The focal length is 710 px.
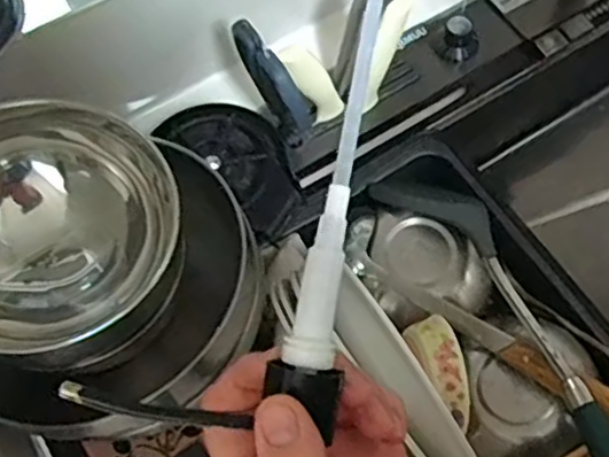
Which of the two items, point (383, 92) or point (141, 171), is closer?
point (141, 171)

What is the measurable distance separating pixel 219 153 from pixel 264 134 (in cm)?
4.2

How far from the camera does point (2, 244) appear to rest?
416 mm

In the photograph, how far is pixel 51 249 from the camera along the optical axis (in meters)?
0.428

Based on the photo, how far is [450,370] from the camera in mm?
523

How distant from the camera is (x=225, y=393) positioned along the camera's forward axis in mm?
296

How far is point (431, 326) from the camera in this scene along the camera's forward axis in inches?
21.55

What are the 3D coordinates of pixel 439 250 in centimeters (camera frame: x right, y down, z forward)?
(12.0, 2.0, 61.7)

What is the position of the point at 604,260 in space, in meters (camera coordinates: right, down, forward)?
(0.343, 0.036, 0.780)

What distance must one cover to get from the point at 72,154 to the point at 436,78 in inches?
14.48

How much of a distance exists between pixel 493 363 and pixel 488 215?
13.6 centimetres

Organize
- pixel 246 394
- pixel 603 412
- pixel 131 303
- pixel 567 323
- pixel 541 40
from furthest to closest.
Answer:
pixel 541 40 → pixel 567 323 → pixel 603 412 → pixel 131 303 → pixel 246 394

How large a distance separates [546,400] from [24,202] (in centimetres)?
40.0

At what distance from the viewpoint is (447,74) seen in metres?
0.670

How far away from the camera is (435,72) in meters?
0.666

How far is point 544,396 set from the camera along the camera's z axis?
21.53 inches

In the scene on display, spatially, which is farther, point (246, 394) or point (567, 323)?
point (567, 323)

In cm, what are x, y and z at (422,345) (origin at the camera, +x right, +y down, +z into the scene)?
(9.2, 9.0, 54.2)

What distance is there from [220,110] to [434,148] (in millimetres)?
204

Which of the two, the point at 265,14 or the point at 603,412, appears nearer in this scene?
the point at 603,412

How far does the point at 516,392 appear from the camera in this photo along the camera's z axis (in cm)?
55.4

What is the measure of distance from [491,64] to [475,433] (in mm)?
341

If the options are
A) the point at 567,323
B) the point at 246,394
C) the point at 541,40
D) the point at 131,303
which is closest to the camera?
the point at 246,394
